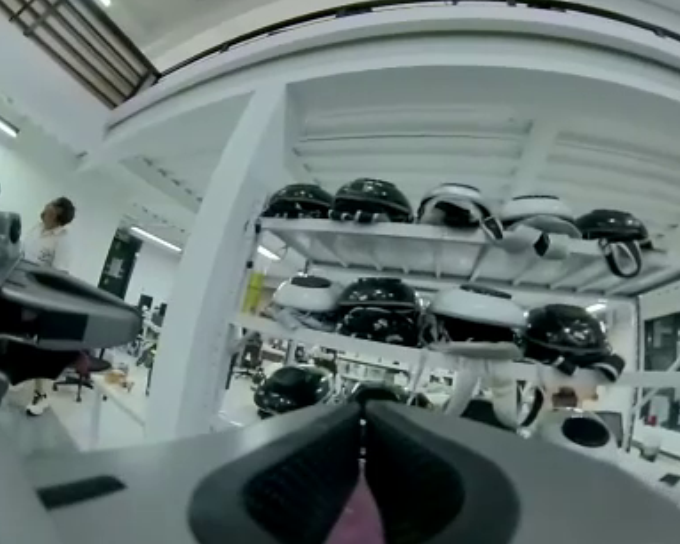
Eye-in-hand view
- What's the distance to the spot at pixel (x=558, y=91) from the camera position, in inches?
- around 34.1 inches
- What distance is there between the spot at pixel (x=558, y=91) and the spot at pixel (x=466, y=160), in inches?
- around 38.5 inches
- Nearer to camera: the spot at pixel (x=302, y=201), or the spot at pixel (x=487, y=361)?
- the spot at pixel (x=487, y=361)
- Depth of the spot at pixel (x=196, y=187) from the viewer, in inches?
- around 122.9 inches
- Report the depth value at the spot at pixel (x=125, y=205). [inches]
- around 137.8 inches
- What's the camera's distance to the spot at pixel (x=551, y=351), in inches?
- around 26.1 inches
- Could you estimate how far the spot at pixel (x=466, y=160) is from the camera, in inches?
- around 72.6 inches
